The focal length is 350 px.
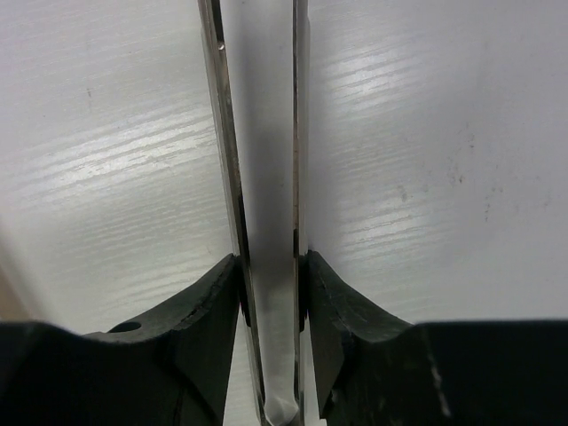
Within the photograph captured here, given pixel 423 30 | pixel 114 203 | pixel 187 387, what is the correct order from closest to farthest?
pixel 187 387 < pixel 423 30 < pixel 114 203

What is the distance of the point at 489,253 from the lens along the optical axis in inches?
5.85

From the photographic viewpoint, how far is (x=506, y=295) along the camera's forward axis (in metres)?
0.15

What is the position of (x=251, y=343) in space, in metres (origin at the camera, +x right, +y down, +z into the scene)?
(-0.016, 0.059, 0.161)

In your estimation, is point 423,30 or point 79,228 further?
point 79,228

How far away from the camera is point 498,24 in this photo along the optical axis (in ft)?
0.40

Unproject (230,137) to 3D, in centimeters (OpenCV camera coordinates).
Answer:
(-2.1, -3.0, 13.2)

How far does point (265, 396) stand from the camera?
0.565 ft

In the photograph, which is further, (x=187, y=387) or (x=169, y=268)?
(x=169, y=268)

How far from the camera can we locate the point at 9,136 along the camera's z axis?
0.13 meters

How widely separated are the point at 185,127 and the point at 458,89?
10.2 centimetres

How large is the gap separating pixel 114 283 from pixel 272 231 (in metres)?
0.07

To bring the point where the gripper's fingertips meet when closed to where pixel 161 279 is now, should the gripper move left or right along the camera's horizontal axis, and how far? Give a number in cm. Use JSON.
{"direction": "left", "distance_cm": 4.9}

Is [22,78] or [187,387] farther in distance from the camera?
[22,78]

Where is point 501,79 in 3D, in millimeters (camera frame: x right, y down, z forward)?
(79, -50, 127)

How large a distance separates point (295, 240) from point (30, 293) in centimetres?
12.0

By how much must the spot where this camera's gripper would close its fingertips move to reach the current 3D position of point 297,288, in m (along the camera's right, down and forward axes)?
(0.010, 0.012, 0.002)

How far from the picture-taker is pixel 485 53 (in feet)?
0.41

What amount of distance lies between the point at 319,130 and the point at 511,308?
0.12m

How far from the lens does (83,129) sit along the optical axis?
13.3 centimetres

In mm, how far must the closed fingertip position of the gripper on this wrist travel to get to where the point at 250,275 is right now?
12

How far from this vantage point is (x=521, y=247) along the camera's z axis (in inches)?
5.82

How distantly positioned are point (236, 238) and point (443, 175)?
3.42 inches

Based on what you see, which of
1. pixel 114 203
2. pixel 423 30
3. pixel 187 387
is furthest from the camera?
pixel 114 203

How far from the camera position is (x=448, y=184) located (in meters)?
0.14

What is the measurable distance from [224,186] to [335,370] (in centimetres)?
9.4

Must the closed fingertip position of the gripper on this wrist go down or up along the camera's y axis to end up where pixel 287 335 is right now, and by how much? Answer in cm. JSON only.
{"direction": "down", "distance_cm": 3.5}
